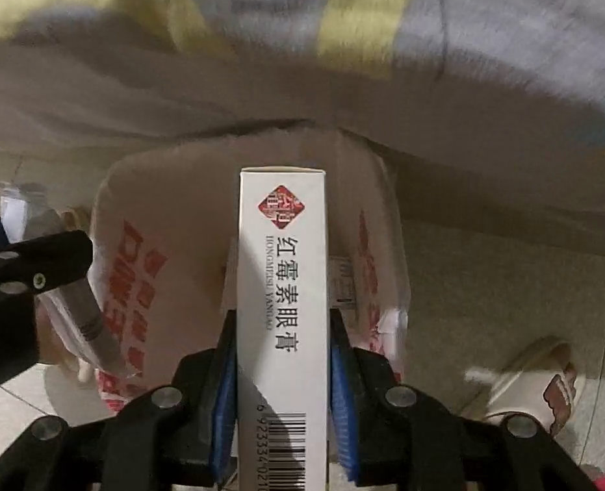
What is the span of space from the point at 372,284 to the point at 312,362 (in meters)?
0.22

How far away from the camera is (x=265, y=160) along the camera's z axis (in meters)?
0.32

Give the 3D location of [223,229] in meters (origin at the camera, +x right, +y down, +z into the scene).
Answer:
(-0.092, -0.018, 0.458)

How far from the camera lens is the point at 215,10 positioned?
0.08 m

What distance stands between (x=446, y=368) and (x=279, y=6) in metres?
0.47

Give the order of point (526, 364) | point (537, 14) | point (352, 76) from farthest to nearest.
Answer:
1. point (526, 364)
2. point (352, 76)
3. point (537, 14)

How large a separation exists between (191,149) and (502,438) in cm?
28.8

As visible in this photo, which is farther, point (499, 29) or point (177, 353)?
point (177, 353)

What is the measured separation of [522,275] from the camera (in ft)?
1.54

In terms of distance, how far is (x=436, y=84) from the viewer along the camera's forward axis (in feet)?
0.28

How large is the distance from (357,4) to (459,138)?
57 mm

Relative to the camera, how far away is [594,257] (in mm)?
460

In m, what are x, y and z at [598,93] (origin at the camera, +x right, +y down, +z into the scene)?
(0.071, -0.035, 0.071)

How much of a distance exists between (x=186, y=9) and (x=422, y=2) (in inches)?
2.14

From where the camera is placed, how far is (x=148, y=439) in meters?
0.07

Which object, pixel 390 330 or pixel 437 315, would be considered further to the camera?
pixel 437 315

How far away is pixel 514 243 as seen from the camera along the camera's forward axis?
0.48 metres

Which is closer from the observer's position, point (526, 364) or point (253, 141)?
point (253, 141)

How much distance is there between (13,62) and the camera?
10.2 centimetres

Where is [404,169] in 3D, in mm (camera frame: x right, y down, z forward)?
(81, -59, 305)

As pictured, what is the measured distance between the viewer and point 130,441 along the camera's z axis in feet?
0.21

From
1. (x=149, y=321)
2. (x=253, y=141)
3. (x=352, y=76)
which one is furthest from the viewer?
(x=149, y=321)

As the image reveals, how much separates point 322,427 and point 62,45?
130 millimetres
